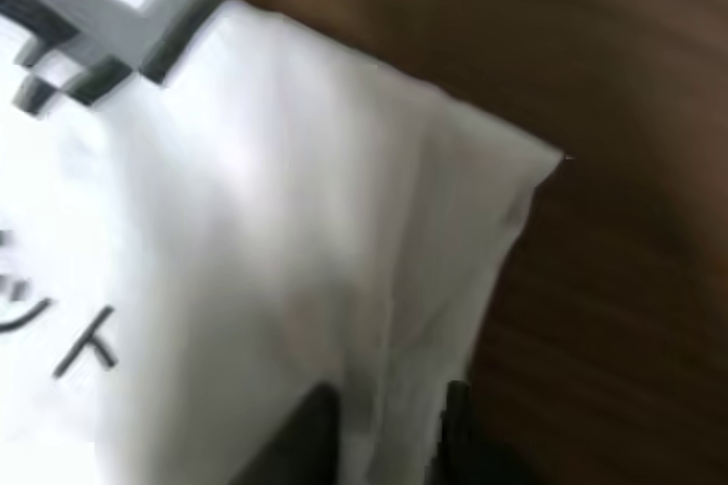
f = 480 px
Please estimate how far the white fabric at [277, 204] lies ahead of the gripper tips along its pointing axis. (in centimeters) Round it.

Along the gripper's pointing direction, the white fabric at [277, 204] lies ahead of the fingertips by 4 centimeters.

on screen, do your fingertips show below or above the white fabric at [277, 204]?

The fingertips appear below the white fabric at [277, 204] in the frame.

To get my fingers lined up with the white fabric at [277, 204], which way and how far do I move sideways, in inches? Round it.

I need to move sideways to line up with the white fabric at [277, 204], and the move is 1 inch to the left.

